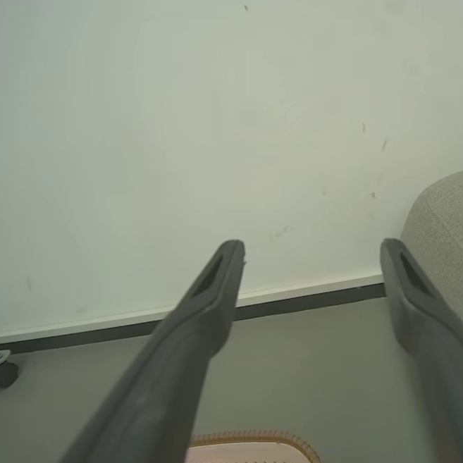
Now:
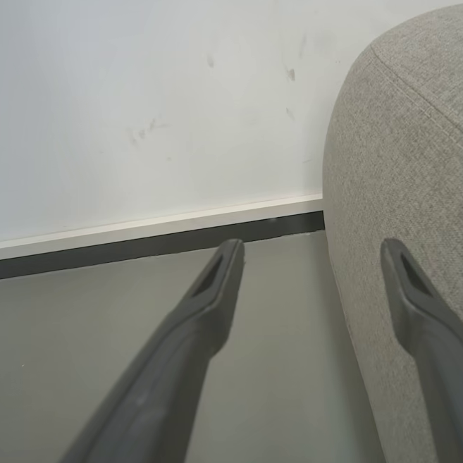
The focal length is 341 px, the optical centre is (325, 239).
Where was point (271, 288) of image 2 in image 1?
[361, 336]
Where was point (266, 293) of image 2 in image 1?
[358, 340]
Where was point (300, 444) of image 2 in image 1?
[391, 439]
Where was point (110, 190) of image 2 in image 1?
[254, 270]
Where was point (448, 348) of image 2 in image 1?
on the gripper
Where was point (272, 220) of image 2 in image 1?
[358, 287]
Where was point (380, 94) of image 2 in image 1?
[431, 228]
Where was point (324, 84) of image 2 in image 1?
[394, 200]
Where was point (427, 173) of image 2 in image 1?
[453, 272]
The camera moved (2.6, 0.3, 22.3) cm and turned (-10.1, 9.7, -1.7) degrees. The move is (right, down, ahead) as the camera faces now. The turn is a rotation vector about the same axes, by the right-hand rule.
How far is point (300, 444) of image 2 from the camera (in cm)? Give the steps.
In image 1: (391, 439)
Lens distortion: small
Corrected for the turn = (391, 439) rotated by (10.1, -9.7, 1.7) degrees = (325, 363)
Shift in y = 363 - 444 = -81 px
Pixels from centre = 363 - 239 = 124 px
Depth = (focal length * move down - pixels from centre * move ahead) / shift = (341 * 0.3 - 124 * 22.3) / (-81) = (102.3 - 2765.2) / (-81) = -2662.9 / (-81) = 32.9 cm
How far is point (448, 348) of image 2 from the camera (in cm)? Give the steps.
In image 1: it moves with the camera, so can't triangulate
Depth ≈ 6.8 cm
